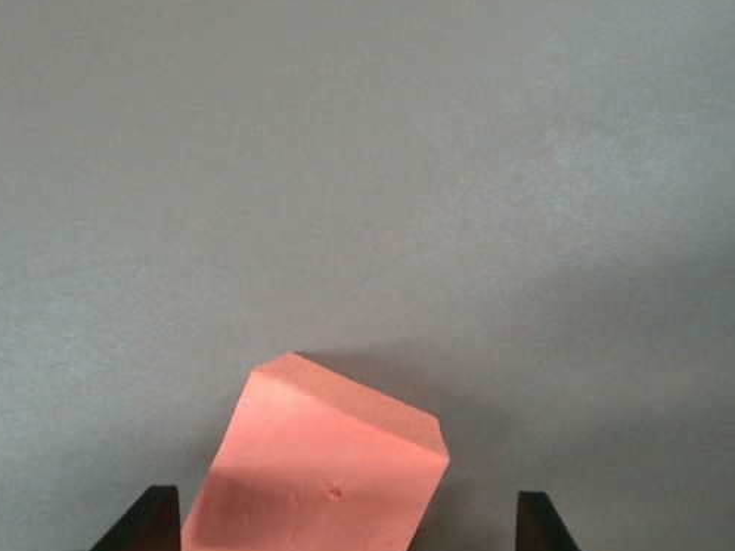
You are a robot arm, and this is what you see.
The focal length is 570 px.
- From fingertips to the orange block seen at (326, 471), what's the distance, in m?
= 0.026
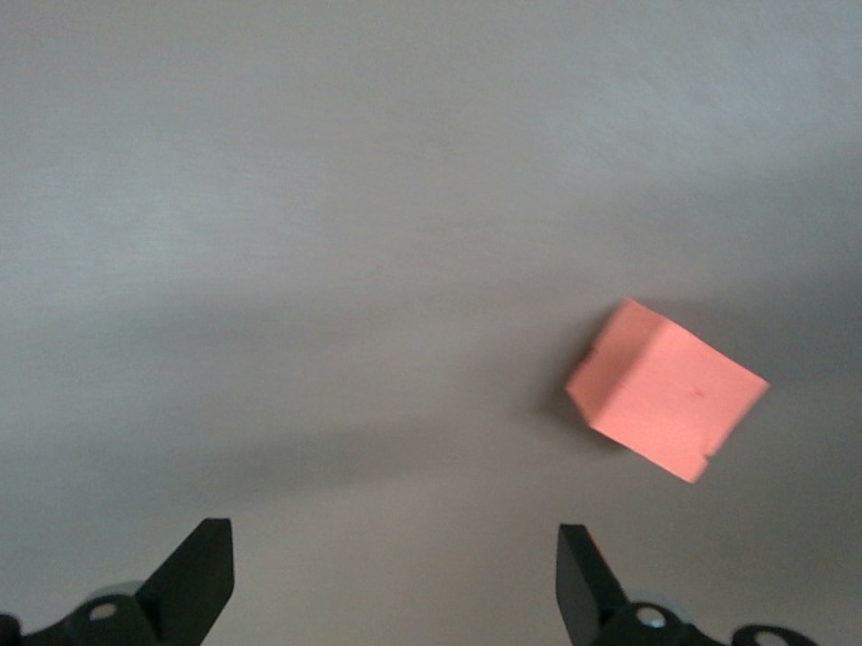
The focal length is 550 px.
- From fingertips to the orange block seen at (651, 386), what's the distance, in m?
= 0.154
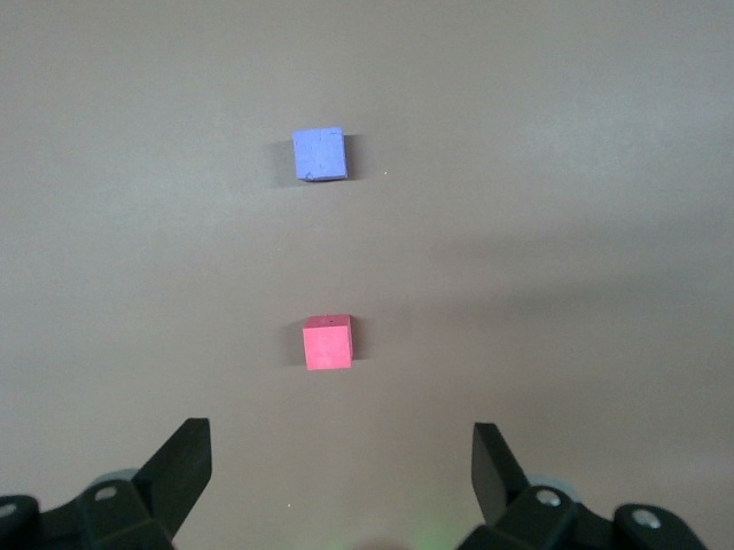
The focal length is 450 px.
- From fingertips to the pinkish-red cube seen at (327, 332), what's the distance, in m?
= 0.427
